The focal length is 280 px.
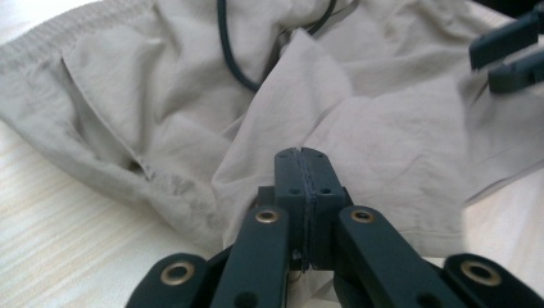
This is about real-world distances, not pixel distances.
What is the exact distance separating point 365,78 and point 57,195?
0.241m

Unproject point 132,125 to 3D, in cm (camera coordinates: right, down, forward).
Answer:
(-8.6, -1.8, 17.0)

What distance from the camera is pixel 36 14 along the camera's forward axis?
25.2 centimetres

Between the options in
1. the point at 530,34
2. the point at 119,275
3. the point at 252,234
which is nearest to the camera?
the point at 252,234

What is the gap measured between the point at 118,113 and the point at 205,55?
7.2 centimetres

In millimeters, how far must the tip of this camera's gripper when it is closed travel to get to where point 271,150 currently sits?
40

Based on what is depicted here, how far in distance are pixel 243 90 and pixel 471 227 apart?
0.579 ft

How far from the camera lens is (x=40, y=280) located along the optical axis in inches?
5.27

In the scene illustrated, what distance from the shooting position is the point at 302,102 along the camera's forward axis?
6.48 inches

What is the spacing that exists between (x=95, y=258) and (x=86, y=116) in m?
0.089

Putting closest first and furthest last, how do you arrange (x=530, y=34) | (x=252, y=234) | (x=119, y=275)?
(x=252, y=234) < (x=119, y=275) < (x=530, y=34)

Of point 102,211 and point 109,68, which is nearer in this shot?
point 102,211

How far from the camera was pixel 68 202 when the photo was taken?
157 millimetres

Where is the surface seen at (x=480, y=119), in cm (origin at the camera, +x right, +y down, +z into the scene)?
(17.3, -2.8, 23.0)

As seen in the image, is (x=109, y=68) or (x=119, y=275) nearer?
(x=119, y=275)

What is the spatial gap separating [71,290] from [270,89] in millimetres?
146

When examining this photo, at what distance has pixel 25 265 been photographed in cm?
13.7

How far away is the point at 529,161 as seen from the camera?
0.210 m

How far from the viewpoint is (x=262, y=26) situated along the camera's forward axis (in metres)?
0.219

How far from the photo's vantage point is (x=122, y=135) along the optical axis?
167 millimetres

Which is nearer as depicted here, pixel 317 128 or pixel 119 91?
pixel 317 128

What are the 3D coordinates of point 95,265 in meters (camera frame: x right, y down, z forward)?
(-0.090, 0.056, 0.140)

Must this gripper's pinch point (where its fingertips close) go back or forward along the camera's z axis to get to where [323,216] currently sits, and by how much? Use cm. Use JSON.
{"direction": "back", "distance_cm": 3.3}

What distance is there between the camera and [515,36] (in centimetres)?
18.3

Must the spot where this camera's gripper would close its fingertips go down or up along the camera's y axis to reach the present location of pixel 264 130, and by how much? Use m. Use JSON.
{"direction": "up", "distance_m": 0.021}

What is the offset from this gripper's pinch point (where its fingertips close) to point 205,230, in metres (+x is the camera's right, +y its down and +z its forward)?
(-0.043, 0.031, 0.025)

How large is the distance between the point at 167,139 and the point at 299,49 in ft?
0.346
